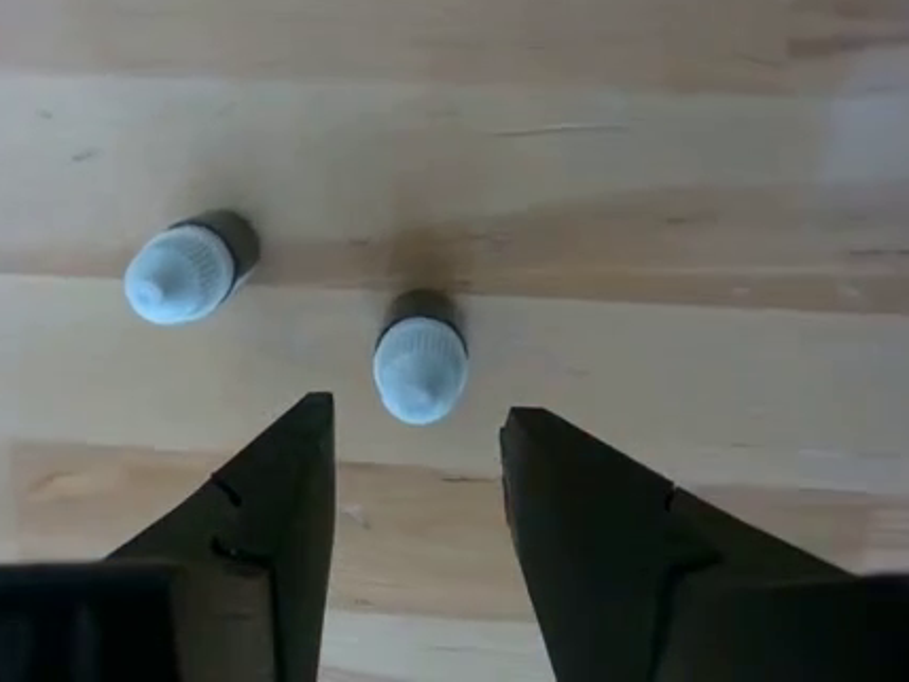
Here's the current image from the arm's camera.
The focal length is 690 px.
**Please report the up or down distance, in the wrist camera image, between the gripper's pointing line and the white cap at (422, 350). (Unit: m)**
up by 0.005 m

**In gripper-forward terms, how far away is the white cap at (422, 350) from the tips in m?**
0.018 m

